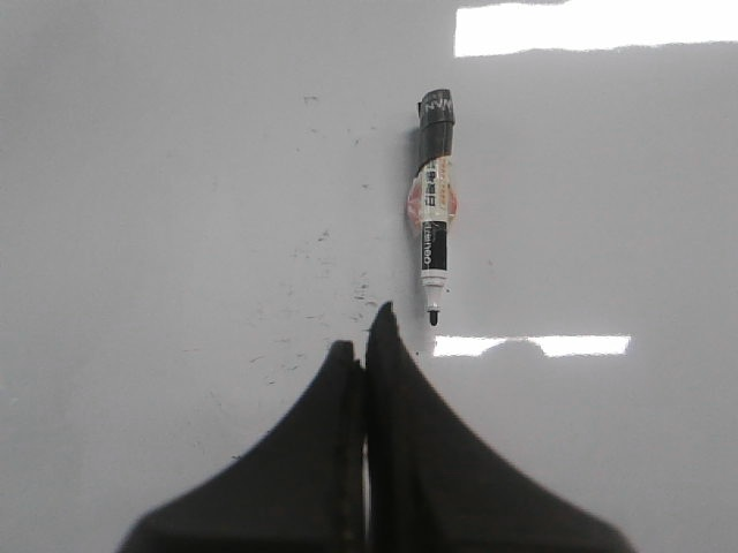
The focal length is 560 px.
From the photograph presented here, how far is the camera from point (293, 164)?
0.355 meters

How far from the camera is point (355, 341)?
0.330m

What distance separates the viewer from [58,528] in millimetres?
315

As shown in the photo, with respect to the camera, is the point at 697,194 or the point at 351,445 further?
the point at 697,194

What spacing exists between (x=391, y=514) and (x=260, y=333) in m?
0.263

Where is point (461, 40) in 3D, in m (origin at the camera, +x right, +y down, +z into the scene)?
(0.060, -0.136, 0.369)

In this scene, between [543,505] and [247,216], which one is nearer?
[543,505]

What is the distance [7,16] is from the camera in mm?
388

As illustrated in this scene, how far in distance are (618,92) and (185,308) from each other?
298mm

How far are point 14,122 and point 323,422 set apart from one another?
1.229 ft

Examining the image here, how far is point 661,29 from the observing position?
1.196 feet

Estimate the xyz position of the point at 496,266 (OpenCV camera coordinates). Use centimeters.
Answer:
(7.5, 0.9, 33.7)

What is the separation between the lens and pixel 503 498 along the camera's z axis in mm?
66

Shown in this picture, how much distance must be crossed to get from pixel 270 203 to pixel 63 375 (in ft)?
0.511

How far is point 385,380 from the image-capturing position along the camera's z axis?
0.333 feet

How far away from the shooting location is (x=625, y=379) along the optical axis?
321 millimetres

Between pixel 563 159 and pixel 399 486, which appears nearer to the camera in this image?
pixel 399 486

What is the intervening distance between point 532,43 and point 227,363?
0.905 feet

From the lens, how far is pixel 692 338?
32.4cm

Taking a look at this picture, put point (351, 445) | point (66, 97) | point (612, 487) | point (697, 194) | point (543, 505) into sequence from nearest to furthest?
point (543, 505), point (351, 445), point (612, 487), point (697, 194), point (66, 97)

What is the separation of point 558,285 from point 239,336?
190 millimetres

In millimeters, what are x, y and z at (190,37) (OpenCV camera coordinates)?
(-119, -142, 377)

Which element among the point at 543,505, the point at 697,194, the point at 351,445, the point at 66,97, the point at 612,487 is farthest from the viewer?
the point at 66,97
